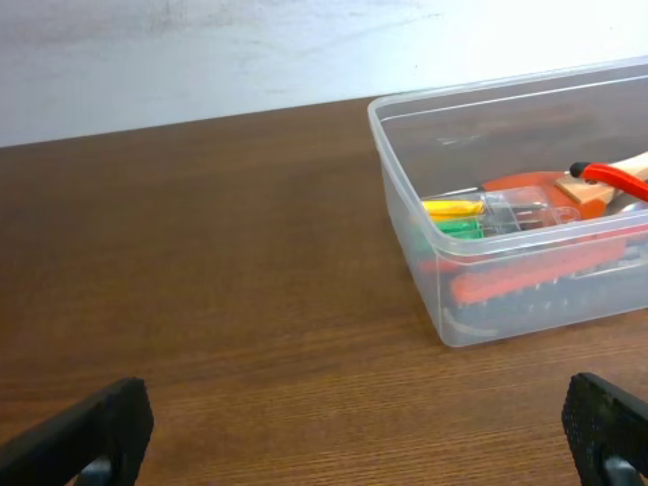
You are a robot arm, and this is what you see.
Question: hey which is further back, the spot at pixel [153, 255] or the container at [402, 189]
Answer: The farther one is the spot at pixel [153, 255].

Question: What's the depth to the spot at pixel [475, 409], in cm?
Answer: It's 24.2 cm away.

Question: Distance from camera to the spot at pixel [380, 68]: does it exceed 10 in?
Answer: yep

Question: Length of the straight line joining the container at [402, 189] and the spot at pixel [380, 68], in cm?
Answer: That's roughly 39.5 cm.

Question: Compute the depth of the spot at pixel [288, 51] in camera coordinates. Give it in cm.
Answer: Maybe 56.9 cm.

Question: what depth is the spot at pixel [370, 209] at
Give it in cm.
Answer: I'd estimate 40.1 cm.

